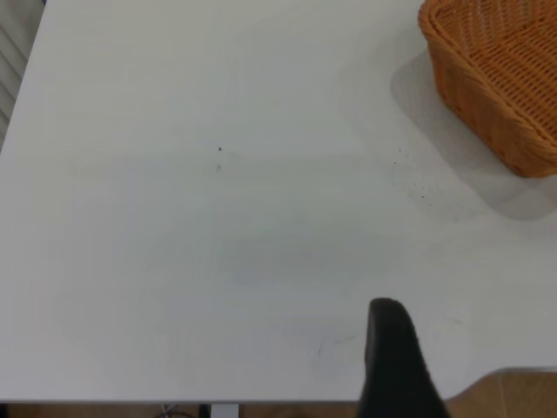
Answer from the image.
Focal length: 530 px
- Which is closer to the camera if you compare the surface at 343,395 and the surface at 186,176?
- the surface at 343,395
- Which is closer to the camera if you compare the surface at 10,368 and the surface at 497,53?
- the surface at 10,368
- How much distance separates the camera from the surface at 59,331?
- 43.9 centimeters
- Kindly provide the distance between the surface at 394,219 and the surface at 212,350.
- 19.2 centimeters
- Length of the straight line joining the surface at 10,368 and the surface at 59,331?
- 4.5 centimeters
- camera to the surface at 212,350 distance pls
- 42.5 centimeters
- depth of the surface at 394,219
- 47.1 centimeters
